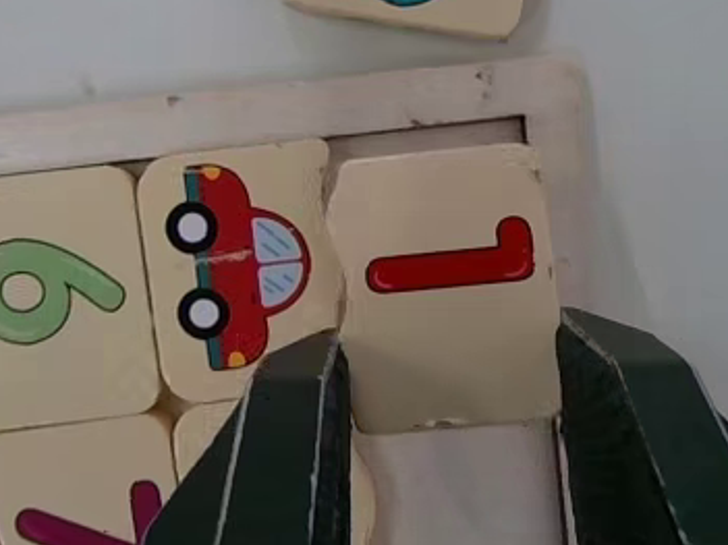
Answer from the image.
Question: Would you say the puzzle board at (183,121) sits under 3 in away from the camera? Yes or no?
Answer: no

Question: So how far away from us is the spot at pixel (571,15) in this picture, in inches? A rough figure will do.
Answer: Close to 5 in.

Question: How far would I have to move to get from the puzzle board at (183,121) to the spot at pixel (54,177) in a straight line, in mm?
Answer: It's about 19 mm.

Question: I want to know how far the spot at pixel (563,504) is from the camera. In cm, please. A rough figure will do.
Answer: About 12 cm from the camera.

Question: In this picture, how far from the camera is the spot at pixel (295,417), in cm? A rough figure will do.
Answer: 8 cm or so.

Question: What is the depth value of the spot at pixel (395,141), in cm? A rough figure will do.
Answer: Close to 11 cm.

